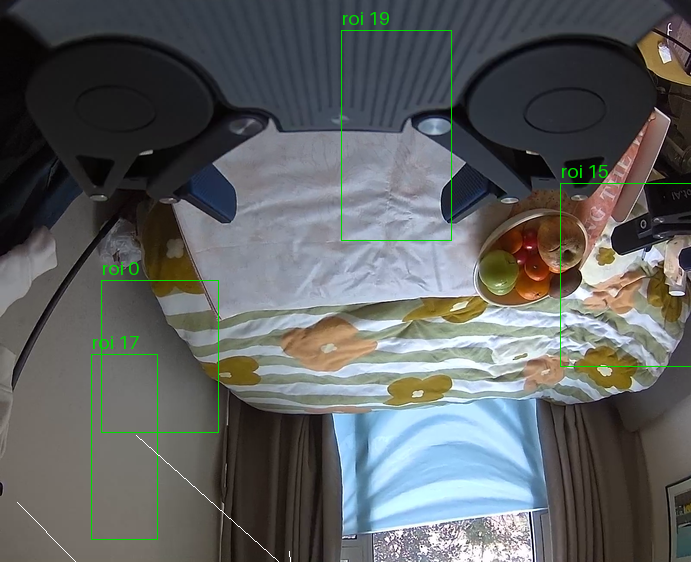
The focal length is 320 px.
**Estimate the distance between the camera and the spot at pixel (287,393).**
126.0 centimeters.

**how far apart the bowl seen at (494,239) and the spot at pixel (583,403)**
159.4 centimeters.

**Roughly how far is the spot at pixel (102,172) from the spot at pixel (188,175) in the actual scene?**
3.1 centimeters.

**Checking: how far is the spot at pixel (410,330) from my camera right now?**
94.8 centimeters.

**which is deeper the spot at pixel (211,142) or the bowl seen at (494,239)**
The bowl seen at (494,239).

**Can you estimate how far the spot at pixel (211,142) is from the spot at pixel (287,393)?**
128.8 centimeters.

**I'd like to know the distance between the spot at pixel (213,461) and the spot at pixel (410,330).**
106.9 centimeters.

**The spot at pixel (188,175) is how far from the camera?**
7.4 centimeters.

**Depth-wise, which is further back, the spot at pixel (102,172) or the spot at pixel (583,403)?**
The spot at pixel (583,403).

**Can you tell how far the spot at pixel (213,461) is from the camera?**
125.1 centimeters.

